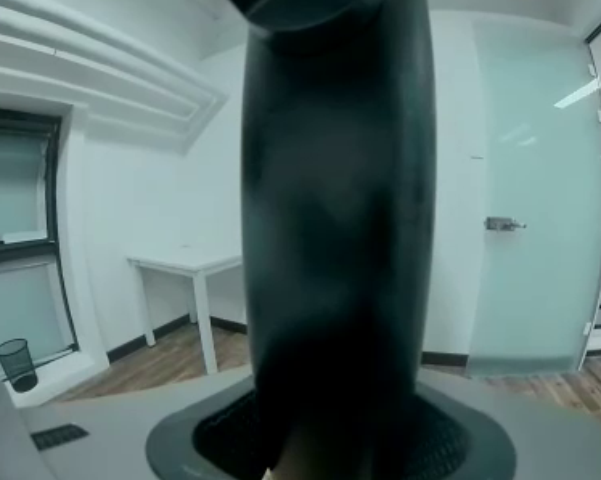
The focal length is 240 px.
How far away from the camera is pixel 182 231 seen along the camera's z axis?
2183 mm

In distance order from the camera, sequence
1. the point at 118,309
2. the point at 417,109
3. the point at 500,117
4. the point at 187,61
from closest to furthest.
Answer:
the point at 417,109 < the point at 500,117 < the point at 118,309 < the point at 187,61

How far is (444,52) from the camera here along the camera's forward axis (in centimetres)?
117.9

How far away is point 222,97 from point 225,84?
0.494ft

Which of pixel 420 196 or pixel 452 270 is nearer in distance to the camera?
pixel 420 196

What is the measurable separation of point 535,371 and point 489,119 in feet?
5.697

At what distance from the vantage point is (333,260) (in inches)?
2.45

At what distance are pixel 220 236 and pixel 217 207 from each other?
242 millimetres

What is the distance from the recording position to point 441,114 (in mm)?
1251

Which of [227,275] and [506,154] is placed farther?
[227,275]

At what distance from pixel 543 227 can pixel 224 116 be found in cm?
245.6

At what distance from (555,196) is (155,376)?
9.248ft

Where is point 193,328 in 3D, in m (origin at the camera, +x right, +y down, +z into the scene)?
(-1.012, 0.819, 2.146)

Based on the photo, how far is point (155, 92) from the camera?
1.653 metres

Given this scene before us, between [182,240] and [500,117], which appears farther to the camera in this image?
[182,240]

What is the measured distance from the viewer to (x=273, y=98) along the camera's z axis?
0.063 m

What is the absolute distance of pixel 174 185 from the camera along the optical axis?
2.057 metres

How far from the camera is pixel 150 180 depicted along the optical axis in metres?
1.836

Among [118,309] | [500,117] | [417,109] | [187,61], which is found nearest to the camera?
[417,109]

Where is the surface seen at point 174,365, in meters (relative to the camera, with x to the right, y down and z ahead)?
(-0.933, 0.898, 1.578)

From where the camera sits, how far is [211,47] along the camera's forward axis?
2007 millimetres

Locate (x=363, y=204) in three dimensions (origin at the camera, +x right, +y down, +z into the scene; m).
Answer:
(0.016, -0.009, 0.059)

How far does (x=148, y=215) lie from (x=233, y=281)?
887 millimetres
